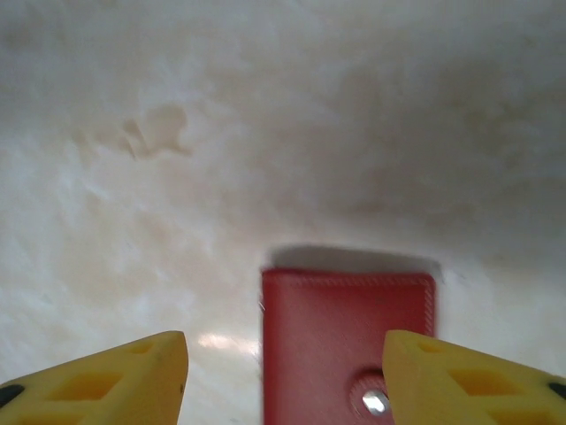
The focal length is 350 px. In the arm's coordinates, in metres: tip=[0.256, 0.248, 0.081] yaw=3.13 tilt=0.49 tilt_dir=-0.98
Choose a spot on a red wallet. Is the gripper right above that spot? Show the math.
Red wallet: at (327, 320)
Spot straight below the gripper: (325, 290)
Error right in the image ≈ 0.001 m
Error up in the image ≈ -0.013 m
Image right, in the arm's axes = (cos(yaw), sin(yaw)) = (cos(3.13), sin(3.13)) = (-1.000, 0.012)
Image up, in the arm's axes = (-sin(yaw), cos(yaw)) = (-0.012, -1.000)
Move = error right * image right + error up * image up = 0.001 * (-1.000, 0.012) + (-0.013) * (-0.012, -1.000) = (-0.001, 0.013) m
Goal = tip + move = (0.256, 0.248) + (-0.001, 0.013) = (0.255, 0.261) m
Distance to move = sqrt((-0.001)^2 + 0.013^2) = 0.013 m
Lined up (within 0.02 m)? 0.013 < 0.02, so yes
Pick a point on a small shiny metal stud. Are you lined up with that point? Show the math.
Small shiny metal stud: at (376, 400)
Spot straight below the gripper: (325, 290)
Error right in the image ≈ 0.023 m
Error up in the image ≈ -0.044 m
Image right, in the arm's axes = (cos(yaw), sin(yaw)) = (cos(3.13), sin(3.13)) = (-1.000, 0.012)
Image up, in the arm's axes = (-sin(yaw), cos(yaw)) = (-0.012, -1.000)
Move = error right * image right + error up * image up = 0.023 * (-1.000, 0.012) + (-0.044) * (-0.012, -1.000) = (-0.022, 0.044) m
Goal = tip + move = (0.256, 0.248) + (-0.022, 0.044) = (0.234, 0.292) m
Distance to move = sqrt((-0.022)^2 + 0.044^2) = 0.049 m
Lined up (within 0.02 m)? 0.049 >= 0.02, so no
